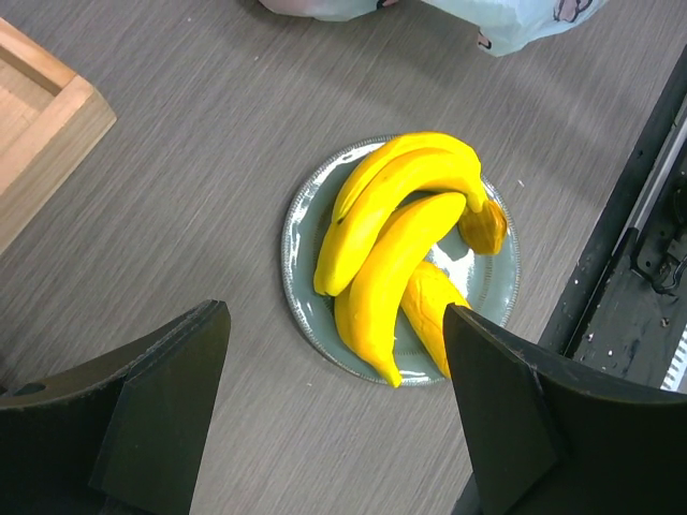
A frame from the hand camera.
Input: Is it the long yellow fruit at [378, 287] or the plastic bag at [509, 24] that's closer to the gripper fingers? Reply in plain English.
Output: The closer one is the long yellow fruit.
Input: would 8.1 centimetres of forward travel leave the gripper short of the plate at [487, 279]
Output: yep
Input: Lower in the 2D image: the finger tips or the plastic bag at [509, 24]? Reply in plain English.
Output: The finger tips are lower in the 2D image.
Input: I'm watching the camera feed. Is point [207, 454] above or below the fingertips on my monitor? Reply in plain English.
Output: Point [207, 454] appears below the fingertips in the picture.
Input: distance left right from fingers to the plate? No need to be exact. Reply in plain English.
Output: About 14 centimetres to the right.
